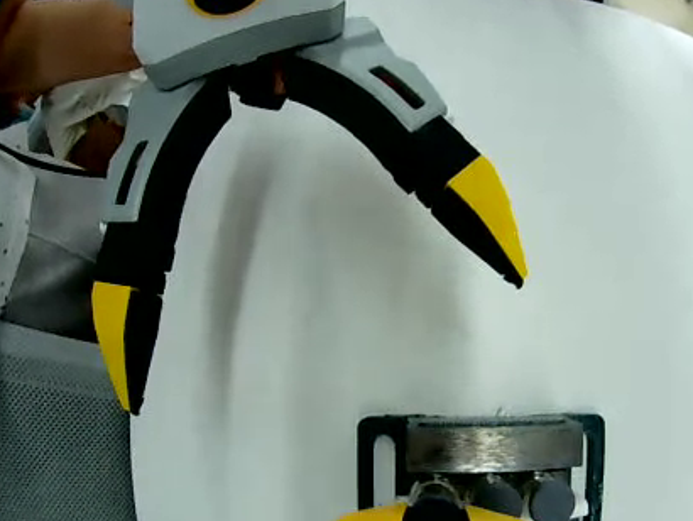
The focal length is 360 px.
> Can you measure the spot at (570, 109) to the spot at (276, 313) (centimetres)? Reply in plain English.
The distance is about 28 centimeters.
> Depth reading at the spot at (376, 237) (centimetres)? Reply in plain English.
Around 22 centimeters.
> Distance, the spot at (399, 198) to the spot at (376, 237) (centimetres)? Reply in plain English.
Approximately 3 centimeters.
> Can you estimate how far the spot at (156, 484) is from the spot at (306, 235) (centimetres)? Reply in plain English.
That's roughly 21 centimeters.
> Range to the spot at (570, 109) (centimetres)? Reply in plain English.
About 24 centimeters.
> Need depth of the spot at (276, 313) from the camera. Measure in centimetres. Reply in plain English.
The camera is 22 centimeters from the spot at (276, 313).
